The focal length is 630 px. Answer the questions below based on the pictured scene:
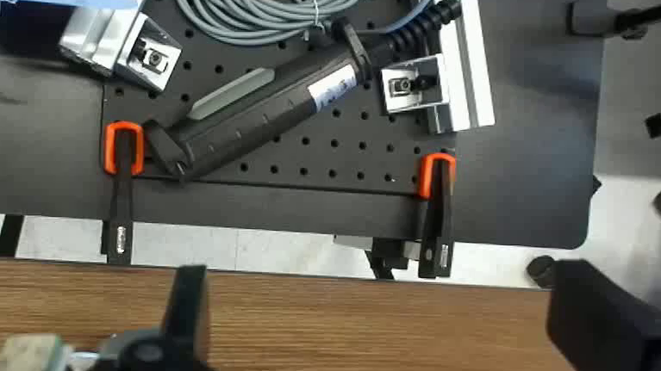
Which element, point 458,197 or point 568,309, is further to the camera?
point 458,197

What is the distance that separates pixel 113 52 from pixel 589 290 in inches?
16.01

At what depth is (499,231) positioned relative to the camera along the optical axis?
2.072 feet

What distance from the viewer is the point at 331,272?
1.317 meters

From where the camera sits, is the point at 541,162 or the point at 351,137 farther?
the point at 541,162

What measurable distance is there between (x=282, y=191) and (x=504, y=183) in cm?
22.4

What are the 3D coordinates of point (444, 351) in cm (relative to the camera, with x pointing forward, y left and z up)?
(61.1, -10.8, -16.0)

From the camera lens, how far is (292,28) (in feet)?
1.781

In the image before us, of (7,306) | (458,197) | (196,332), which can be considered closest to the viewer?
(196,332)

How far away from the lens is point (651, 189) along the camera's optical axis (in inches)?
63.47

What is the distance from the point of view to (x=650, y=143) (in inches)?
63.40

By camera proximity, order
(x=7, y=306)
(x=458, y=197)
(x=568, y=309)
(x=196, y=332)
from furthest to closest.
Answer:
(x=458, y=197) > (x=7, y=306) > (x=568, y=309) > (x=196, y=332)

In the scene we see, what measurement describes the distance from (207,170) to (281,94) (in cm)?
8.5

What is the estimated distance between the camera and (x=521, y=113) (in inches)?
25.15

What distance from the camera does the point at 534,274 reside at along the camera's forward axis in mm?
1467

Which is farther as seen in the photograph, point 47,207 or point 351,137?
point 351,137

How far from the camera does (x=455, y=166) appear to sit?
61.2cm

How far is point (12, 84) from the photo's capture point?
1.600 feet

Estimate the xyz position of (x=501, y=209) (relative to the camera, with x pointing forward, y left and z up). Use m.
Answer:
(0.632, -0.165, -0.024)

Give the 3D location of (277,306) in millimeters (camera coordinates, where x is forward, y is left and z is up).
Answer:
(562, 48, -110)

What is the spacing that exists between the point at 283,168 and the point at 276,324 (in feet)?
0.463

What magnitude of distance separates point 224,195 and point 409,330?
218 millimetres

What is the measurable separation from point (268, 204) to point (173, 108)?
11.6cm
